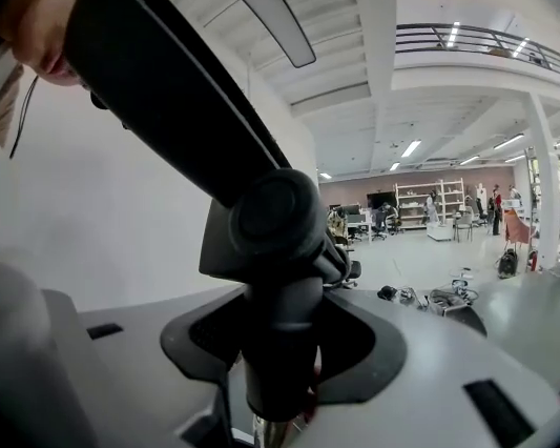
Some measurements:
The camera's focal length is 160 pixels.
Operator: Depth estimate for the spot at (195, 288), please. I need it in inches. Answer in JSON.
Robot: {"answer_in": 30.4}
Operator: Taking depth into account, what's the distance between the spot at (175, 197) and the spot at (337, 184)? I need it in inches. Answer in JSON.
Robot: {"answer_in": 248.7}
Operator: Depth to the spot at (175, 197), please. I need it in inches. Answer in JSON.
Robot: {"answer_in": 27.7}
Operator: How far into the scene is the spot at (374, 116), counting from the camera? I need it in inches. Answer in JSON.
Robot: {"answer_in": 87.6}
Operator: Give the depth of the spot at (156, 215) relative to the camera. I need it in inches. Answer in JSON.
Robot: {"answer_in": 24.3}
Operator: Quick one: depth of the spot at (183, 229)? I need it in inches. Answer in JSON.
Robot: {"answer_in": 29.0}
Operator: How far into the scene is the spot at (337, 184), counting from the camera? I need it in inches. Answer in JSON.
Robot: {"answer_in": 241.3}
